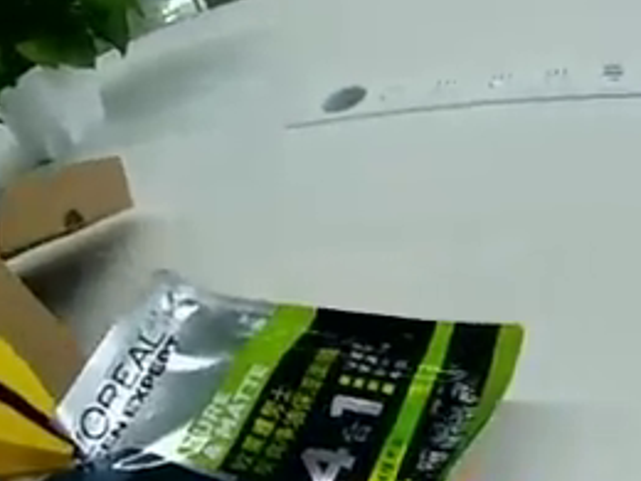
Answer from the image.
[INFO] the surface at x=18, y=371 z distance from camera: 16.6 cm.
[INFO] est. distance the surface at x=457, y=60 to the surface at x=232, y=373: 34.0 cm.
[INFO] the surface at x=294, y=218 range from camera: 31.5 cm.
